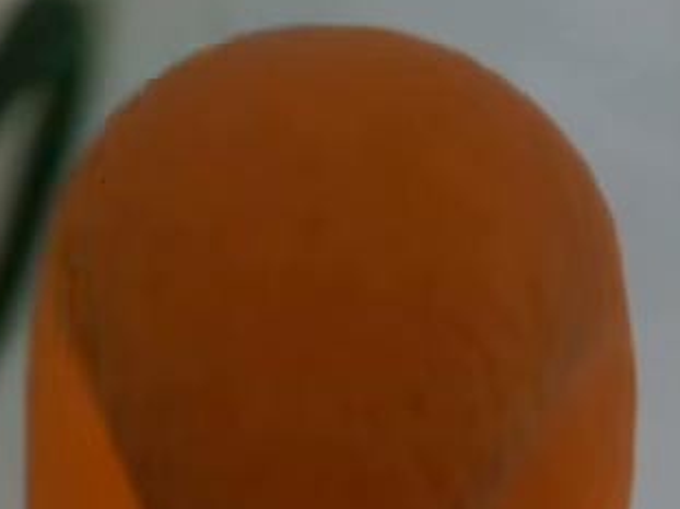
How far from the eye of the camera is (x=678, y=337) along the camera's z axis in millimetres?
341

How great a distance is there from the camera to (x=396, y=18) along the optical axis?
0.367 meters

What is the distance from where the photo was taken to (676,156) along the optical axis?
34.5 cm

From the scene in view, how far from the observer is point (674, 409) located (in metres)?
0.340

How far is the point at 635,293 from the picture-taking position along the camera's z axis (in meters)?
0.344

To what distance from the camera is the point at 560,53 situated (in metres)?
0.355
